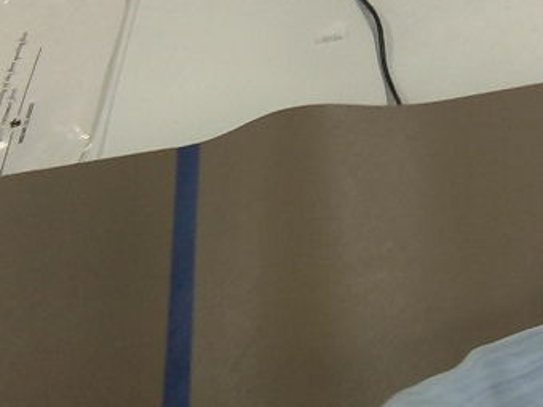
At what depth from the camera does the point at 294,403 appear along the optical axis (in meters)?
0.246

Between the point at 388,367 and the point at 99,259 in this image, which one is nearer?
the point at 388,367

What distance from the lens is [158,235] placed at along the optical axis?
0.294m

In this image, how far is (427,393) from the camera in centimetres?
20.7

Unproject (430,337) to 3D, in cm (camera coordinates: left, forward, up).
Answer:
(-5.3, 24.6, -4.5)

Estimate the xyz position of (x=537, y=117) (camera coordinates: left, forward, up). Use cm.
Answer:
(-10.3, 28.1, 3.4)

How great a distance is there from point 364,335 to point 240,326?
0.045 metres

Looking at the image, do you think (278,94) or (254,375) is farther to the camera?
(278,94)

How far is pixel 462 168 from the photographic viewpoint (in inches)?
10.91

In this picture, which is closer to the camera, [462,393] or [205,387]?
[462,393]

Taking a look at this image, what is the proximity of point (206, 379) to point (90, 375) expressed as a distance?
0.043 meters

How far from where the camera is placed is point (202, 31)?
0.505m

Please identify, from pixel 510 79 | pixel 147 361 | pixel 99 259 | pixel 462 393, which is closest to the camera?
pixel 462 393

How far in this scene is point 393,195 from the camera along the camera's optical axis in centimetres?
27.8

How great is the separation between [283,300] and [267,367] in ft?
0.082

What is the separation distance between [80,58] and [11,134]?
0.231ft

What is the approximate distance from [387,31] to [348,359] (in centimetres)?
27.7

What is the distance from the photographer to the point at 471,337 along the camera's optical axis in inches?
9.56

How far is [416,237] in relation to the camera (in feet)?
0.876

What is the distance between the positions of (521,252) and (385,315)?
0.172ft

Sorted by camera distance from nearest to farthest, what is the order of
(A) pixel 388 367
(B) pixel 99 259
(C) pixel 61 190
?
(A) pixel 388 367 < (B) pixel 99 259 < (C) pixel 61 190

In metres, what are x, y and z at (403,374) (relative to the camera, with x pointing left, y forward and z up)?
(-0.043, 0.242, -0.056)

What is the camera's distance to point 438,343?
0.802 feet
